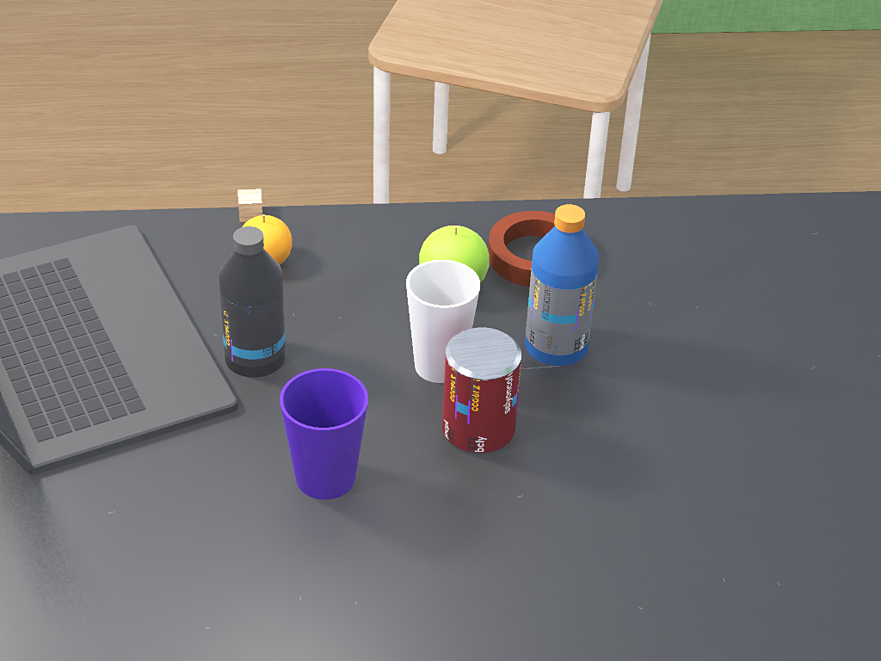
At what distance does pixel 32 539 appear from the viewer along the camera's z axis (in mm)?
1577

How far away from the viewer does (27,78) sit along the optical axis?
3.538 m

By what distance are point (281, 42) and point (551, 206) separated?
1821 millimetres

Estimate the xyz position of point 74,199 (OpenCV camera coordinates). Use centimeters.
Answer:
(-70.6, -25.3, 323.5)

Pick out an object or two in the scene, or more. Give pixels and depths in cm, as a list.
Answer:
- cup (324, 447): 156.5 cm
- bottle (252, 307): 168.6 cm

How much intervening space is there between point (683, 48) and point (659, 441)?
216.2cm

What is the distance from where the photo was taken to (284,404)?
5.184 ft

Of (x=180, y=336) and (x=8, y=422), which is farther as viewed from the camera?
(x=180, y=336)

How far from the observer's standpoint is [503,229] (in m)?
1.910

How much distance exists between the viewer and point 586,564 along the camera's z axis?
5.168ft

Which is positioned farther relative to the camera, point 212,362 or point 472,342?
point 212,362

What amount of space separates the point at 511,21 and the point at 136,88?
987 millimetres

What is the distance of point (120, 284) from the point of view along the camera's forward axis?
1836 millimetres

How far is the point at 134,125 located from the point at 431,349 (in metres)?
1.867

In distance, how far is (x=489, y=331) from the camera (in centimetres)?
165.0

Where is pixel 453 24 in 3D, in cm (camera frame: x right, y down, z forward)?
(2.3, -52.5, 288.4)

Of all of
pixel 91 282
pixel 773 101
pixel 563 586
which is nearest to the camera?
pixel 563 586

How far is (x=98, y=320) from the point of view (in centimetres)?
178.9
